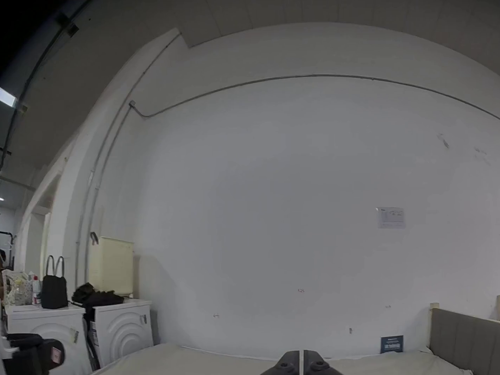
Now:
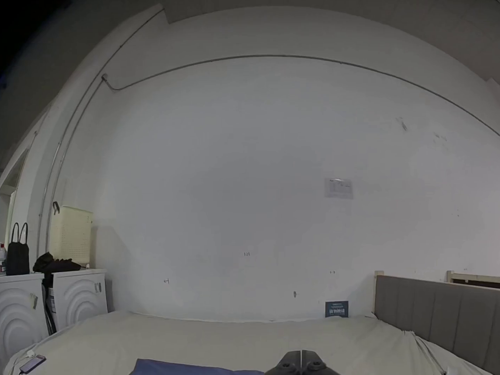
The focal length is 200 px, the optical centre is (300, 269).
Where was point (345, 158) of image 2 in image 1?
[394, 185]
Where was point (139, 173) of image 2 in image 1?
[180, 205]
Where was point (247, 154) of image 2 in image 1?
[294, 185]
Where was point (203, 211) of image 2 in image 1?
[252, 247]
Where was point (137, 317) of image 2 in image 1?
[185, 353]
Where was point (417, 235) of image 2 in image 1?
[469, 261]
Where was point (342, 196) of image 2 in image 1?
[395, 226]
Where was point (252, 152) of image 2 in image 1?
[299, 183]
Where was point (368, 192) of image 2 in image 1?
[419, 220]
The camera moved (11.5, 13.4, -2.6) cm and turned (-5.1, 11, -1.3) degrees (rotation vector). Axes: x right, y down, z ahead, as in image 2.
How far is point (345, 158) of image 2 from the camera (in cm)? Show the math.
Same point in image 1: (394, 185)
Lens distortion: too large to triangulate
Estimated depth ≈ 144.1 cm
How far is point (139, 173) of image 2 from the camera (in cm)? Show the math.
Same point in image 1: (180, 205)
Lens distortion: too large to triangulate
Estimated depth ≈ 123.8 cm
